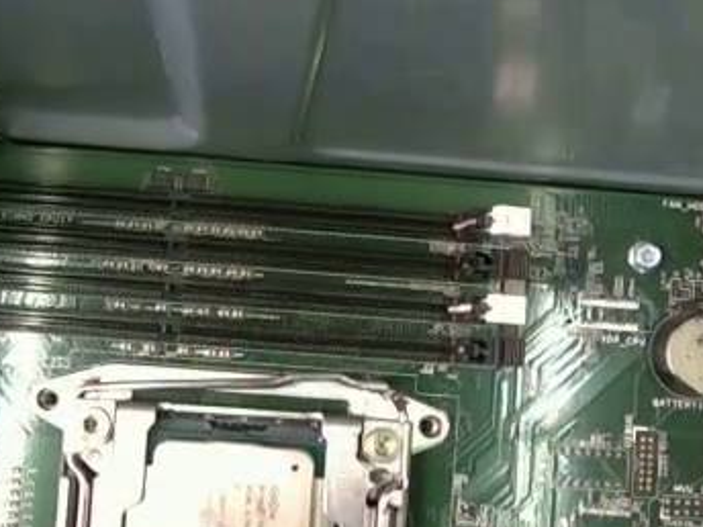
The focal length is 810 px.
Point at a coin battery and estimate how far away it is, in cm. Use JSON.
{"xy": [697, 350], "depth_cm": 19.7}
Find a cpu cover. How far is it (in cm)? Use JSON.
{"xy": [385, 521], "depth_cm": 19.2}
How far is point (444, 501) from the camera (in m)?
0.199
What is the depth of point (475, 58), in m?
0.134
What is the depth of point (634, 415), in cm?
20.2
